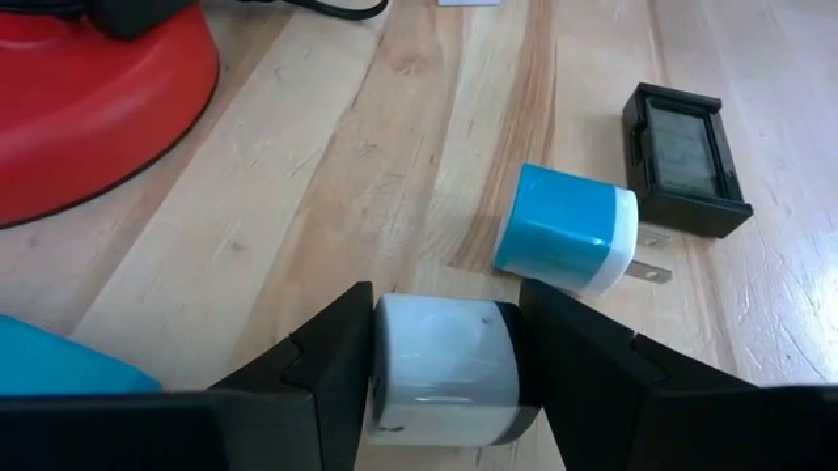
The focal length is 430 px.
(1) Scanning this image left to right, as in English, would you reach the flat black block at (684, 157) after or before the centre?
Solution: after
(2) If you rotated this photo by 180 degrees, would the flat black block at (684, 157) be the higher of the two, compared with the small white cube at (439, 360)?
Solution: no
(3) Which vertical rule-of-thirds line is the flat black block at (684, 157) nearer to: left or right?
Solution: right
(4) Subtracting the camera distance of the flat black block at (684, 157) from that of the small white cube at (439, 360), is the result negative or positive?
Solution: negative
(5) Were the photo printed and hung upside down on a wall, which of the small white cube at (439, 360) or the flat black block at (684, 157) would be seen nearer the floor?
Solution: the flat black block
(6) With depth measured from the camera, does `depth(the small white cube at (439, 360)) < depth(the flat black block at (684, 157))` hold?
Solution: yes
